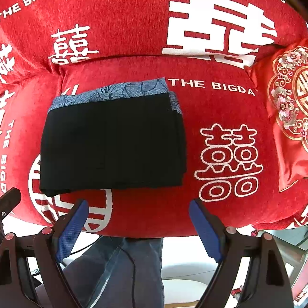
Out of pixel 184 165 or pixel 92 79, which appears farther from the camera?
pixel 92 79

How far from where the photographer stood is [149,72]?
1.129 ft

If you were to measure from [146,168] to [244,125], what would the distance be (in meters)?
0.27

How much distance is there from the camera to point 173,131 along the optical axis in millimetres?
233

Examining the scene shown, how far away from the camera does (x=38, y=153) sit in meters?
0.31

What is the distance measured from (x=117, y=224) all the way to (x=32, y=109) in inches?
17.09

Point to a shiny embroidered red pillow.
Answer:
(300,106)

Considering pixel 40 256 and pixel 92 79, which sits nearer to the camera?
pixel 40 256

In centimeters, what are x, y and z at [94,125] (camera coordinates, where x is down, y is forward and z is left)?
(-4.9, 23.2, 10.0)

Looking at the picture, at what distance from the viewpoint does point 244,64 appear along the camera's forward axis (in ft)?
1.23

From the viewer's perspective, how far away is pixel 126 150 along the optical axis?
0.23 meters

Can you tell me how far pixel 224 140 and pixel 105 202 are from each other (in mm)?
290

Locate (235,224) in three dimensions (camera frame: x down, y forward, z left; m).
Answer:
(0.170, 0.290, -0.206)

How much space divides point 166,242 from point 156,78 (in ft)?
2.46

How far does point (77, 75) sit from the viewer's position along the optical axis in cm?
36.4

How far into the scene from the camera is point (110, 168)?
0.22 m

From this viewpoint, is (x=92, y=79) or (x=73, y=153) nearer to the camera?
(x=73, y=153)

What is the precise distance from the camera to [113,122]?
0.764 ft
